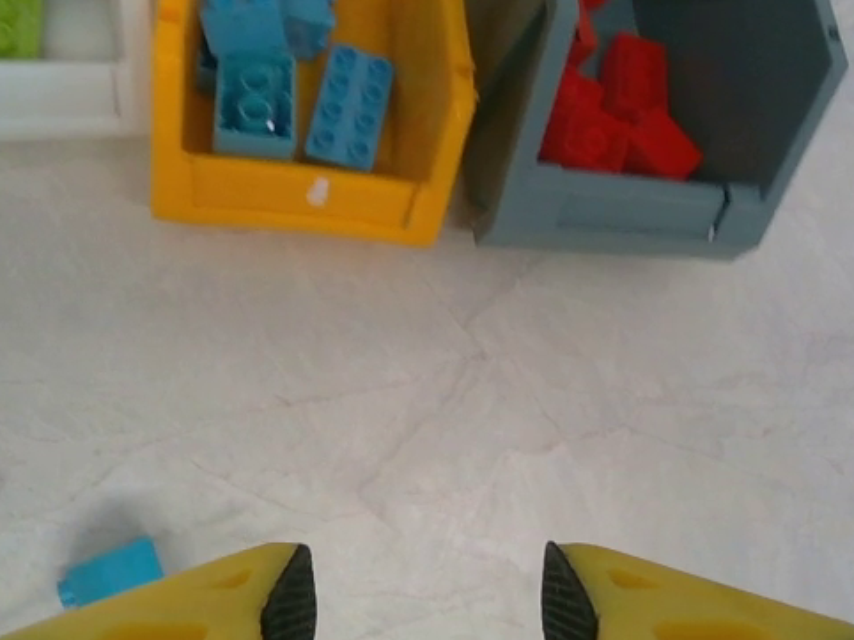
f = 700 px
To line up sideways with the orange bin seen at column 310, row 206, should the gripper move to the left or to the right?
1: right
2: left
2
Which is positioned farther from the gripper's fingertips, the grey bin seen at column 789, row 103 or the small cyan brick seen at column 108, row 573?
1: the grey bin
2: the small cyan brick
1
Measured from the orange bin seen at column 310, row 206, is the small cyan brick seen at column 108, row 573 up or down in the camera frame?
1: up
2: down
2
